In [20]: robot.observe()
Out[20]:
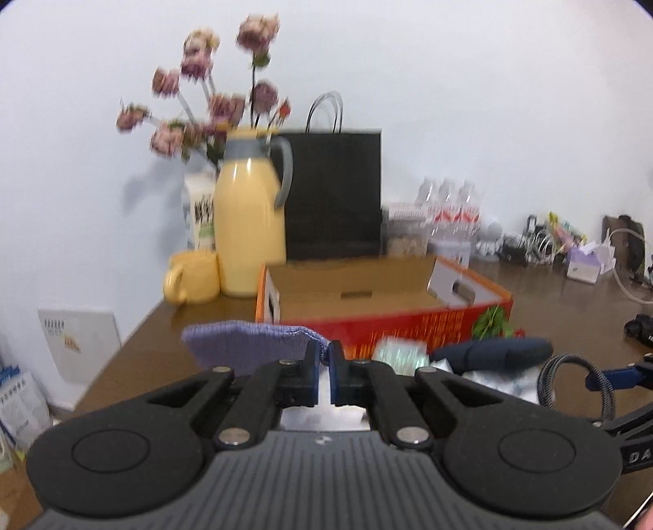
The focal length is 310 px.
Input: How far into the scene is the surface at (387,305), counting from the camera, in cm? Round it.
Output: 52 cm
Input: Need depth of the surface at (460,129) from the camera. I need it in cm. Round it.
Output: 75 cm
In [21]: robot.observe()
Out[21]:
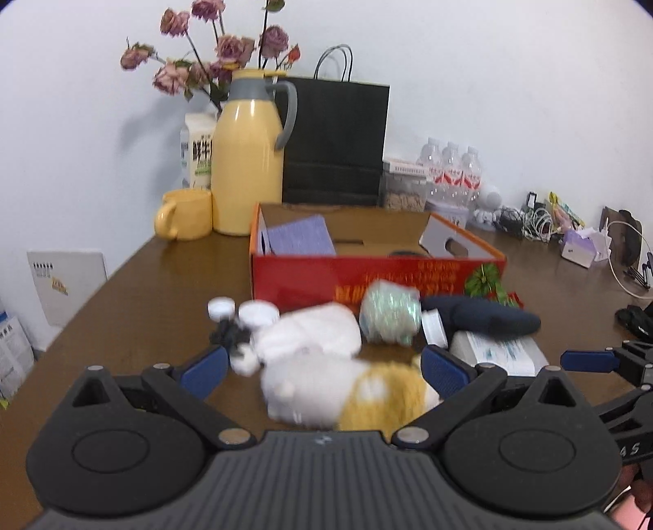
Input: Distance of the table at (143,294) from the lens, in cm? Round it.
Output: 34 cm
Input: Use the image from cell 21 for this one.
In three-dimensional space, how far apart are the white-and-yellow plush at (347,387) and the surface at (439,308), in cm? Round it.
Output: 16 cm
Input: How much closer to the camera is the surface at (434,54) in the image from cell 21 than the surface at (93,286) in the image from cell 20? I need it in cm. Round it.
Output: 15 cm
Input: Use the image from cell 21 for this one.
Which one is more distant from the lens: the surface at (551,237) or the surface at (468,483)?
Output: the surface at (551,237)
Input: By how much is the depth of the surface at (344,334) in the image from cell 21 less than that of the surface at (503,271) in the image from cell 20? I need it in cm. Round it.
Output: 42 cm
